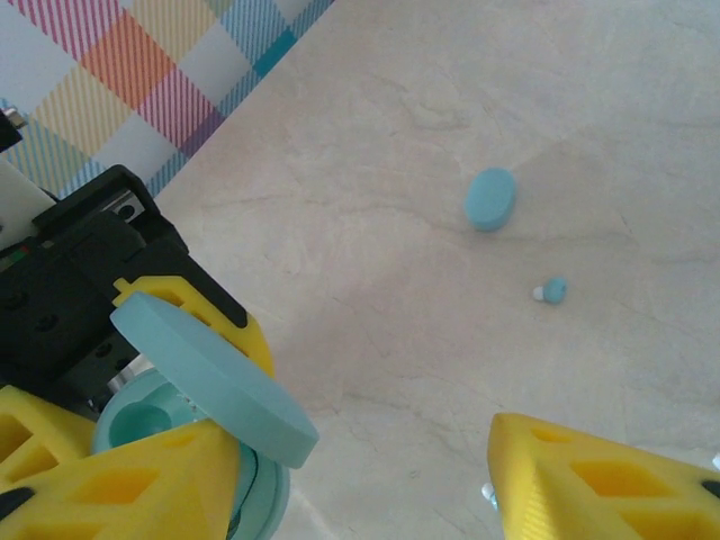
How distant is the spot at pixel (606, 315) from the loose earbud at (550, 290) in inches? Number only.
1.9

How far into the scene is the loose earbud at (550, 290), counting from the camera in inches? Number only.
14.7

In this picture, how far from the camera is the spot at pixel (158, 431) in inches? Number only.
5.1

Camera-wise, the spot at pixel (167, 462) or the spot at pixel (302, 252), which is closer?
spot at pixel (167, 462)

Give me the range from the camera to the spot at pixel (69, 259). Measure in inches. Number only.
5.3

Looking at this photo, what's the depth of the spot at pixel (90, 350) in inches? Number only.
6.2

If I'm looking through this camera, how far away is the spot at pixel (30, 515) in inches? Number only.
2.3

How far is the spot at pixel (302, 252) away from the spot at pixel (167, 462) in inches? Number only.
17.1

